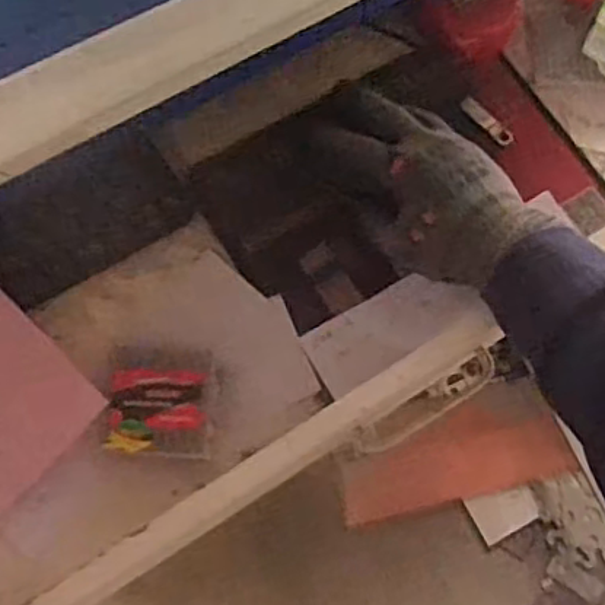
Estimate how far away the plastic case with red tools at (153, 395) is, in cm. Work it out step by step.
Opposite edges: (164, 346), (164, 456)
Physical size ≈ 6.8 cm
Size in the image = 456 - 346 = 110 px
Focal length ≈ 810 px
Distance from the camera = focal length · physical size / size in the image = 810 · 6.8 / 110 = 50.1 cm
